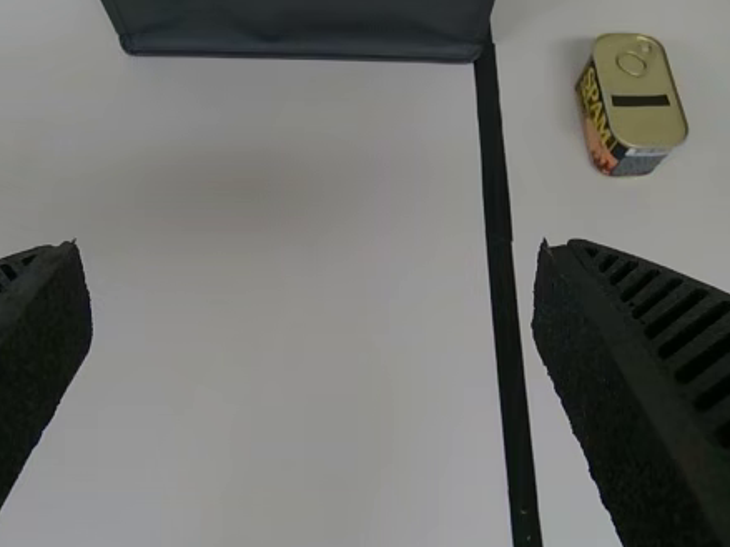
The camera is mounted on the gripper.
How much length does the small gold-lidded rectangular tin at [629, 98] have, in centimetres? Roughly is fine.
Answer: 11 cm
